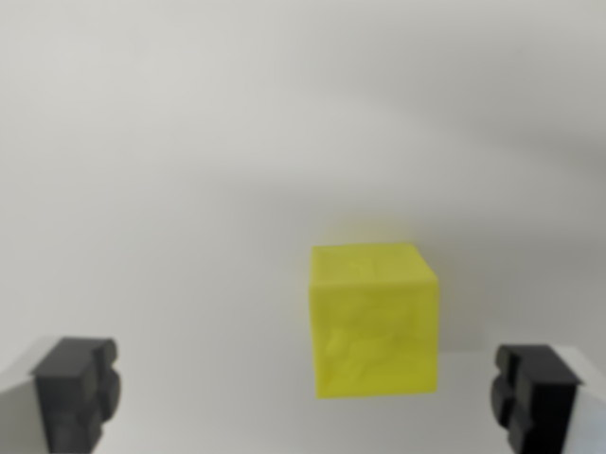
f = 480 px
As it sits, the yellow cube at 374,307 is 0.054 m tall.
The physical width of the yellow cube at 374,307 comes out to 0.053 m.
